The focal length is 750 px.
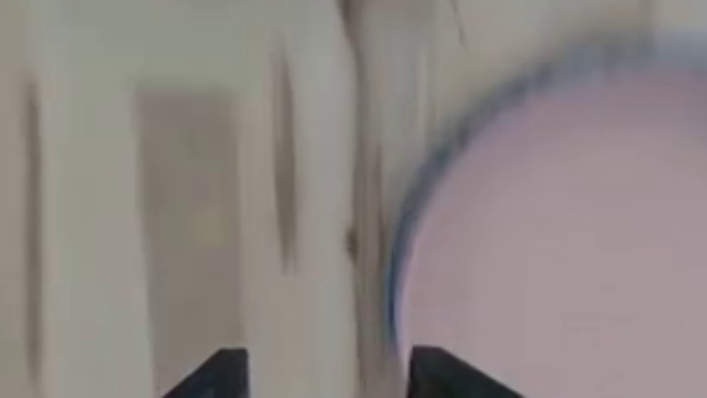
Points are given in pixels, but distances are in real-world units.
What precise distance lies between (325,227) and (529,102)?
105 millimetres

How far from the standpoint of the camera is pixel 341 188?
340 millimetres

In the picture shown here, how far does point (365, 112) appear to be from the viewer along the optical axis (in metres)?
0.337

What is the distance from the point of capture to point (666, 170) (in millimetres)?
356

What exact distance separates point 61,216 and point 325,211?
0.119m

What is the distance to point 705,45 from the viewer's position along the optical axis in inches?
13.84

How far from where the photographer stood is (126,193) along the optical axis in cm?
32.8

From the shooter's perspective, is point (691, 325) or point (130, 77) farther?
point (691, 325)

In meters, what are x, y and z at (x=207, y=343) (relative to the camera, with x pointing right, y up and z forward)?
(-0.068, -0.067, 0.340)

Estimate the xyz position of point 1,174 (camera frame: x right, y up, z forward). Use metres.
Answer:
(-0.158, 0.011, 0.321)

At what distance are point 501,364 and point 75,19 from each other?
9.72 inches

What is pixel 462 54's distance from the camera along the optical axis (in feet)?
1.114

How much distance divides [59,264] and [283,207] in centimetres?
10.6

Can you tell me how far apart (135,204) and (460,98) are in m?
0.151

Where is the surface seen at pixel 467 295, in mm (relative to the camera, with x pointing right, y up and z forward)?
(51, -45, 351)

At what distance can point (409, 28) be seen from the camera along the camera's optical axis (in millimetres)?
336

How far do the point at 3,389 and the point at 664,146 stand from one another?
32.3cm

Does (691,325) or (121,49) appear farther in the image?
(691,325)

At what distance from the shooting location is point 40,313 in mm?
329

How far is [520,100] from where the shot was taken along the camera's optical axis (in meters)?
0.345
